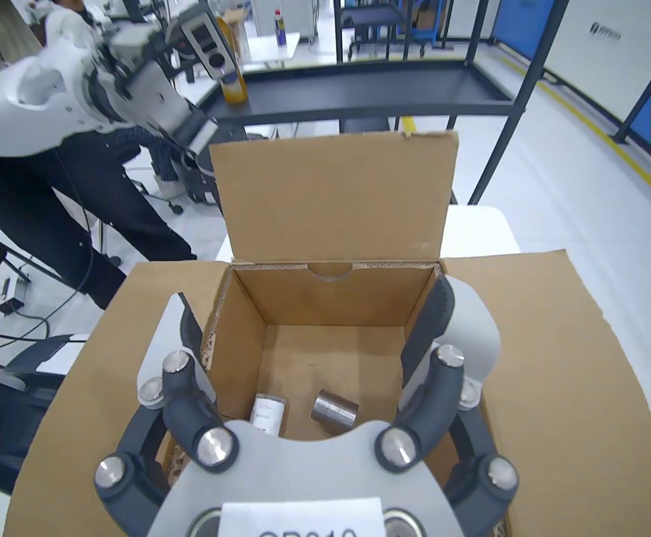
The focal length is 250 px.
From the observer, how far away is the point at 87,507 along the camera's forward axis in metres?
0.147

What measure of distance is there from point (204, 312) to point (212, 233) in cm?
125.6

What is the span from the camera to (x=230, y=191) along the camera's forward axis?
0.231 m

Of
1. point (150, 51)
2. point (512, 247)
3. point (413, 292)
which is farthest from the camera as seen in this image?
point (512, 247)

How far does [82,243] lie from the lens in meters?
0.724

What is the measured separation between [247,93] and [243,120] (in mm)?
151

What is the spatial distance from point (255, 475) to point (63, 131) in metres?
0.447

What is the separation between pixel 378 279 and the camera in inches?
10.60

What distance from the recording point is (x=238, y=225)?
24.8 cm

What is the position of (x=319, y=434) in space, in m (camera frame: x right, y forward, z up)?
(-0.001, 0.298, -0.200)

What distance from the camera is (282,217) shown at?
0.783ft

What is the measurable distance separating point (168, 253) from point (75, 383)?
0.885 metres

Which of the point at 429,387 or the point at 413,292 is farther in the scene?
the point at 413,292

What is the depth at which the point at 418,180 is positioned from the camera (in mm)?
208

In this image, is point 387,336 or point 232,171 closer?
point 232,171

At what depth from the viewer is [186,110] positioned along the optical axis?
240mm

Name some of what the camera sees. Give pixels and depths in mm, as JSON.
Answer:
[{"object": "short metal cylinder", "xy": [333, 412], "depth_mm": 281}, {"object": "open box", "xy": [330, 203], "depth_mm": 227}, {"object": "labelled tube", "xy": [269, 412], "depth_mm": 291}]

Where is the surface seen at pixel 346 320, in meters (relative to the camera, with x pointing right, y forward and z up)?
(0.037, 0.356, -0.074)
